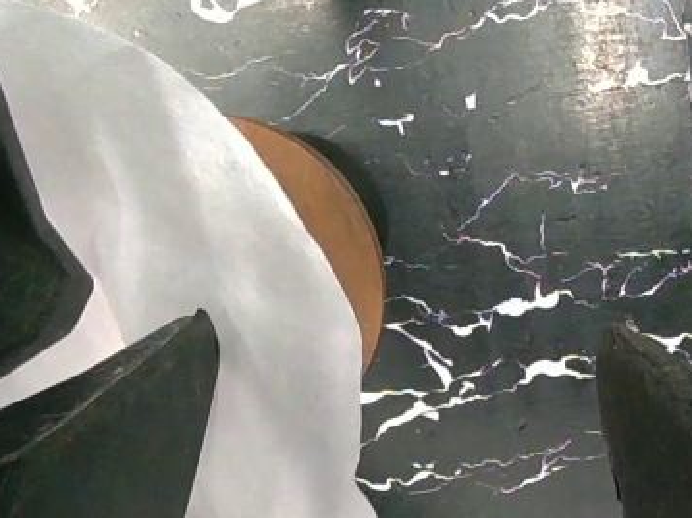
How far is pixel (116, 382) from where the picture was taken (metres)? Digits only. 0.110
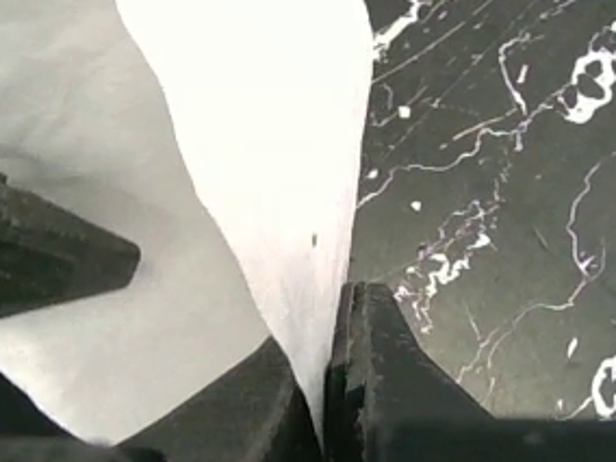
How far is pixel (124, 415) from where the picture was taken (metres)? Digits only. 0.147
